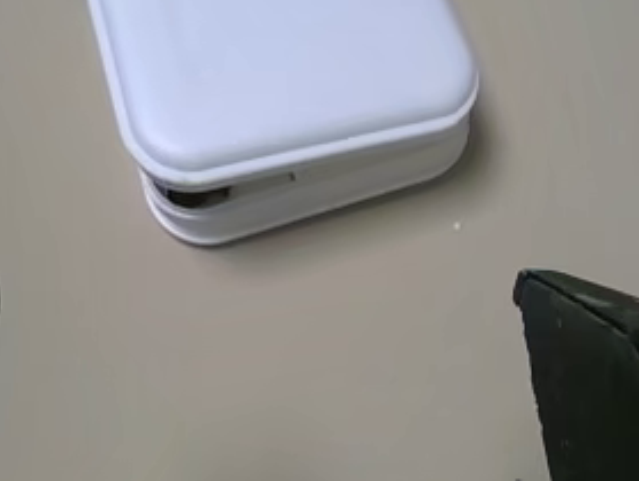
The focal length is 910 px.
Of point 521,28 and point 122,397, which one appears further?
point 521,28

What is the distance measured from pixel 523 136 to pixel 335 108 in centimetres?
5.8

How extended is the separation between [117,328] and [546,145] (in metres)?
0.12

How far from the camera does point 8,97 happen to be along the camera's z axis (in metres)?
0.25

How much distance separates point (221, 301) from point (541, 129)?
0.10 m

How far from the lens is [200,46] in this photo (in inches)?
8.63

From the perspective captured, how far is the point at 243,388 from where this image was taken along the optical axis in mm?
220

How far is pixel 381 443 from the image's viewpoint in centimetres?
21.5

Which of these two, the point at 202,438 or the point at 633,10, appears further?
the point at 633,10

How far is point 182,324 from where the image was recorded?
22.5cm

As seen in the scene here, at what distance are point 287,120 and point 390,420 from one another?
0.246ft

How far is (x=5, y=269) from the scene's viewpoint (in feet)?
0.75

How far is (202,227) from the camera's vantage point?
9.01 inches

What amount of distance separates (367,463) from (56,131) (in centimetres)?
12.2

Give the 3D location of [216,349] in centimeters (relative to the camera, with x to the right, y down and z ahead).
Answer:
(-2.6, 2.7, 22.3)

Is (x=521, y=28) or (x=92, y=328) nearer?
(x=92, y=328)

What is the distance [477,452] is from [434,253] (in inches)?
1.97

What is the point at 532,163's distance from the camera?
243 mm

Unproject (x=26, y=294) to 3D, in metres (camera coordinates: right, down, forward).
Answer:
(-0.076, 0.014, 0.228)

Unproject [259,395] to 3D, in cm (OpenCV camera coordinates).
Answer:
(-1.5, 3.8, 21.9)

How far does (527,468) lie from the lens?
0.21 meters
